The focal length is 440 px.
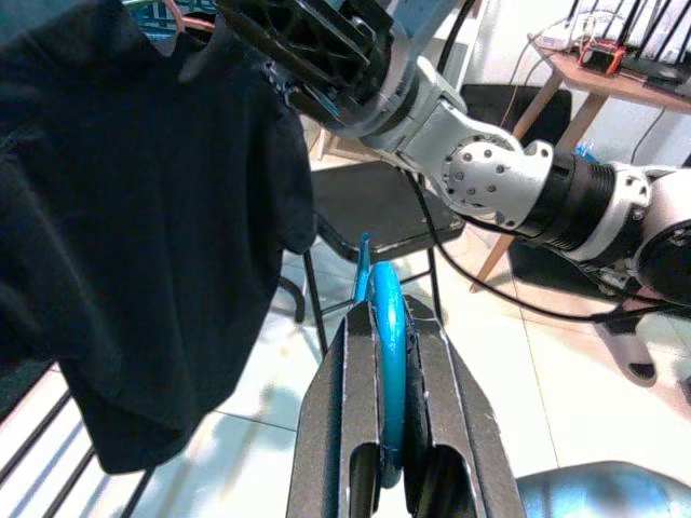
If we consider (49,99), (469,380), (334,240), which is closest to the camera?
(469,380)

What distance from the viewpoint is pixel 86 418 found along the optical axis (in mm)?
537

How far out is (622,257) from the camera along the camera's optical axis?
0.863 feet

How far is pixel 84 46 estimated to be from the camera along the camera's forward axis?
1.165ft

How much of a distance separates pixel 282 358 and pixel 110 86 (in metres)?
0.77

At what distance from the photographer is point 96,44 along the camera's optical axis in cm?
35.9

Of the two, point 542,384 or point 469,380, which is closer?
point 469,380

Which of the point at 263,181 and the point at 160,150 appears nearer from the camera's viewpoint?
the point at 160,150

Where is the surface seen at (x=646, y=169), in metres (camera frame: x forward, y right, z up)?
(0.260, 0.177, 0.053)

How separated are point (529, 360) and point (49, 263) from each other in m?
1.14

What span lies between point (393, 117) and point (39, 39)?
0.984ft

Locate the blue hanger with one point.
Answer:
(388, 355)

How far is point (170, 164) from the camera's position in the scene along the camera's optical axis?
1.505 feet

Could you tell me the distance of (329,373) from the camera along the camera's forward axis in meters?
0.08

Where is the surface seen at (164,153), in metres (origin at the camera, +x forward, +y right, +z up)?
(0.447, -0.190, 0.107)

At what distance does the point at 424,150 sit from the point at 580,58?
1155 millimetres

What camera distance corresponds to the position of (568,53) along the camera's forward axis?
125.6cm

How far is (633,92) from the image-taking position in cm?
104.0
